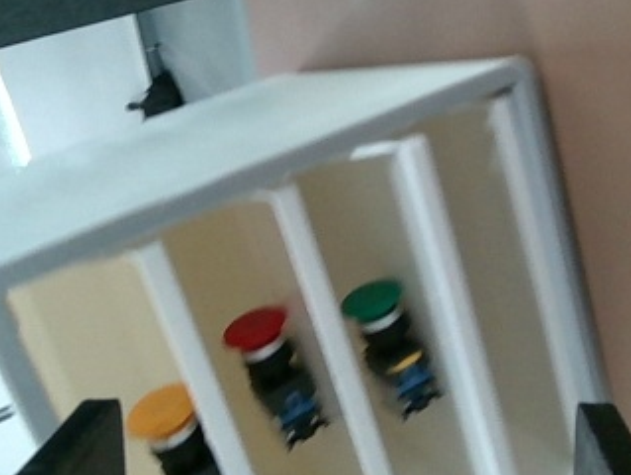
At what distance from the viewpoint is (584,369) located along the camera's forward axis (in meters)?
0.458

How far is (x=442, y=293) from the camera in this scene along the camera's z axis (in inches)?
16.08

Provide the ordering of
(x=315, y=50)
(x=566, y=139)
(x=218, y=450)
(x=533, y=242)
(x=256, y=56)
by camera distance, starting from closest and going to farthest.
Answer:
(x=218, y=450) < (x=566, y=139) < (x=533, y=242) < (x=315, y=50) < (x=256, y=56)

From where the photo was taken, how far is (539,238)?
0.433 meters

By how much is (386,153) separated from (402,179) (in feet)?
0.053

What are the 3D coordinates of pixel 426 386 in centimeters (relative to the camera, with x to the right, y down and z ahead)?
(6.8, 8.9, 47.0)

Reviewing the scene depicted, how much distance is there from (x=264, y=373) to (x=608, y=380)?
207 mm

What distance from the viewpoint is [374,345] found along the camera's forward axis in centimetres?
46.5

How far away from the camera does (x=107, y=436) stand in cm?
15.3

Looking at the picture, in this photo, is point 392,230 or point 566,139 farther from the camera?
point 392,230

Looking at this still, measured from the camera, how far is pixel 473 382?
418 mm

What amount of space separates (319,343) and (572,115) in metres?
0.183

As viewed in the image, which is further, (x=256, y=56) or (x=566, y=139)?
(x=256, y=56)

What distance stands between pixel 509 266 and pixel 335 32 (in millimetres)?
262

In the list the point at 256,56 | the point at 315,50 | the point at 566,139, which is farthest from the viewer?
the point at 256,56

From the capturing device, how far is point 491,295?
46.1 centimetres

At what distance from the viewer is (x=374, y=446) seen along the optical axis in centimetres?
40.5

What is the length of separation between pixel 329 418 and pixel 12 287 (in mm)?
214

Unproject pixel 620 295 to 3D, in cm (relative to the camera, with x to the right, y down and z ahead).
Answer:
(17.1, 3.3, 41.9)

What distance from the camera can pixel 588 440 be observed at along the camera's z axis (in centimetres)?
14.0

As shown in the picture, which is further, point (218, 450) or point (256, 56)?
point (256, 56)

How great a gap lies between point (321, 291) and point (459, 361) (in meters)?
0.096

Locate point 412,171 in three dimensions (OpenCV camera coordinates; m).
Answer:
(0.049, -0.033, 0.379)
